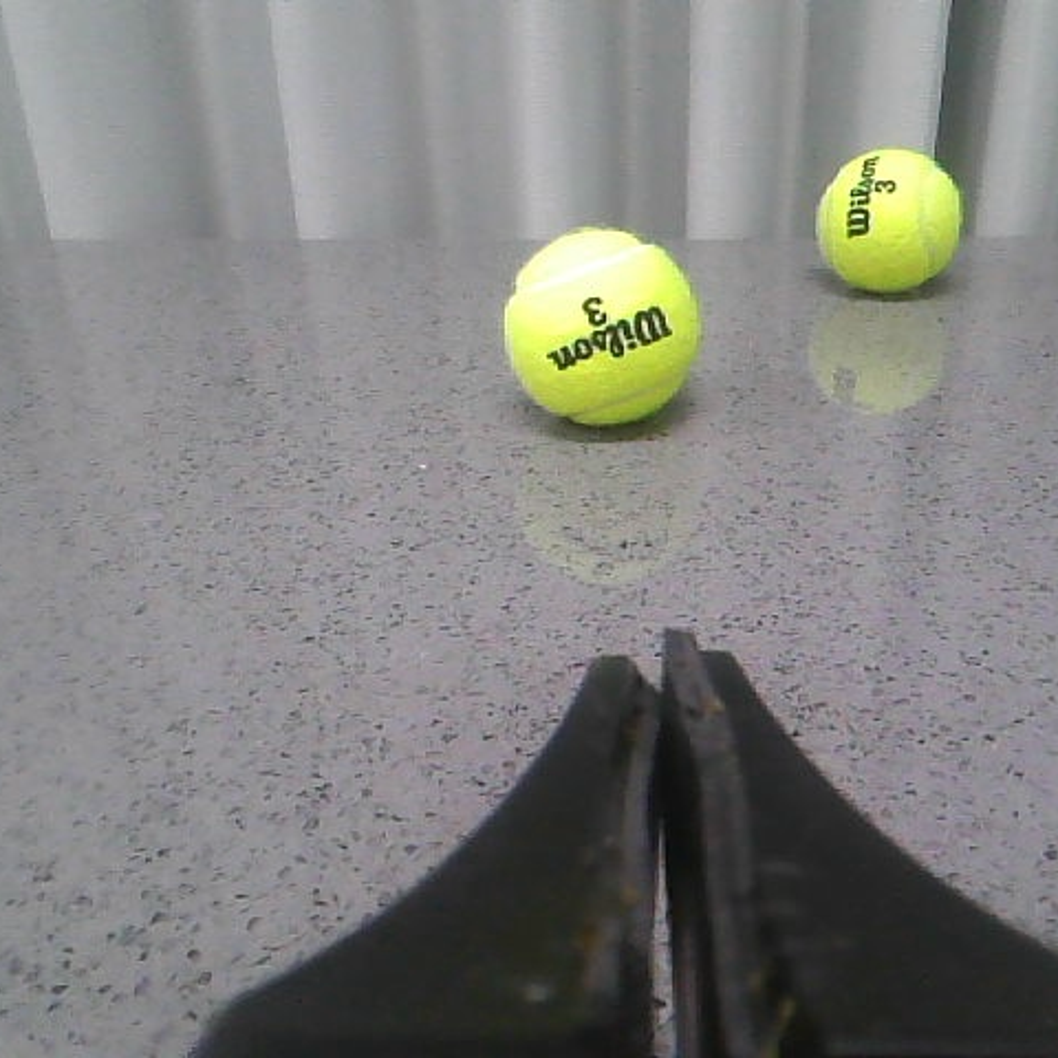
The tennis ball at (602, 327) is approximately 6.6 cm in width.
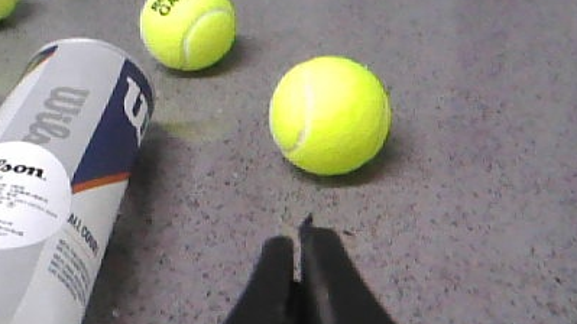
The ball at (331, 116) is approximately 6.5 cm in width.
